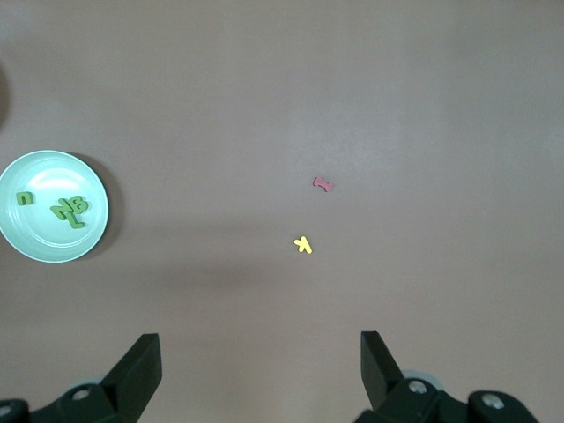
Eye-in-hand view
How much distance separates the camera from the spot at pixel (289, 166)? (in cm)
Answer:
58.1
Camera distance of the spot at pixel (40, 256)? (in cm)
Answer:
57.2
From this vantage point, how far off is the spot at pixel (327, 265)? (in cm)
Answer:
60.2
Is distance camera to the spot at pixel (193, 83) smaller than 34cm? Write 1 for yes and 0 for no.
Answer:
0
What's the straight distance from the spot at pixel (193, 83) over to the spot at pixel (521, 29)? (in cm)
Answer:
54.8
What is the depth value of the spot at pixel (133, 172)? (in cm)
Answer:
58.0
